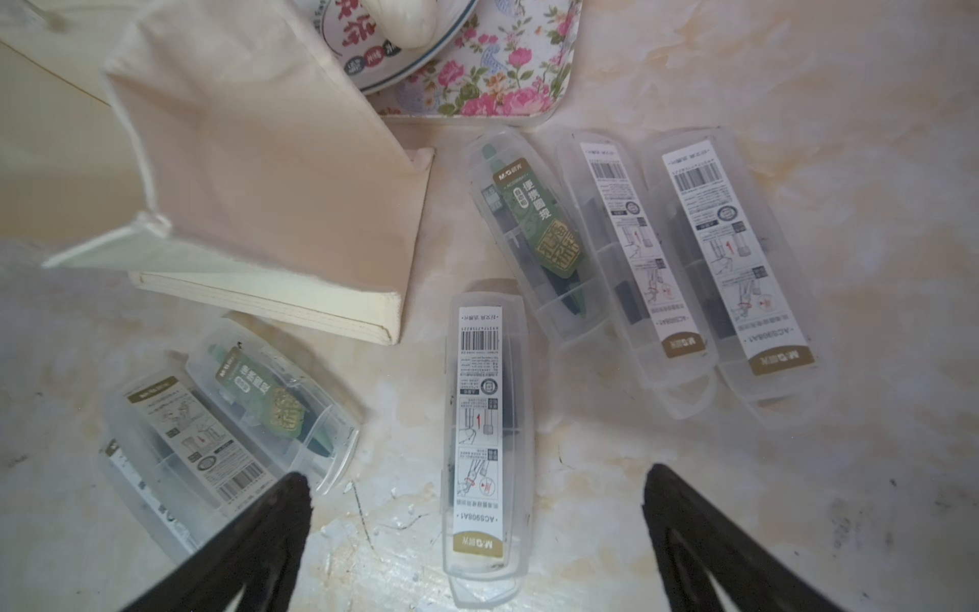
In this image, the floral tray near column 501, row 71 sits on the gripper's right.
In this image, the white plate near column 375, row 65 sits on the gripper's left.
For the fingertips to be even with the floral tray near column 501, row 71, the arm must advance 8.5 inches.
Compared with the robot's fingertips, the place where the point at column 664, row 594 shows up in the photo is lower.
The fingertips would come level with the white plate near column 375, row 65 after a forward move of 9.3 inches.
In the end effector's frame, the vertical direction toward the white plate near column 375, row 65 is up.
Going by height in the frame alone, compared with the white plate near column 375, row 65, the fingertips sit lower.
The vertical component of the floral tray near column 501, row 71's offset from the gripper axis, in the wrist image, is 4.4 inches up.
